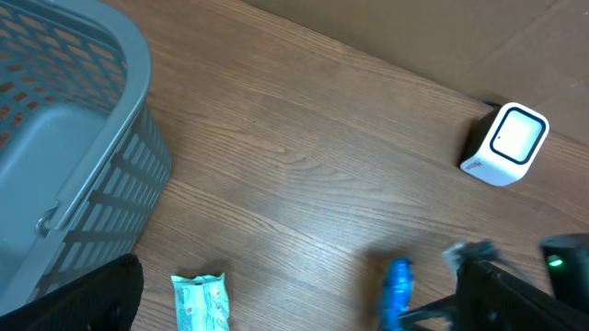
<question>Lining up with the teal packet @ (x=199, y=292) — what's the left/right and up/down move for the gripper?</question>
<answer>left: 135 mm and down: 265 mm</answer>
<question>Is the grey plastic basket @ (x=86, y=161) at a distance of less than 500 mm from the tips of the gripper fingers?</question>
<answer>yes</answer>
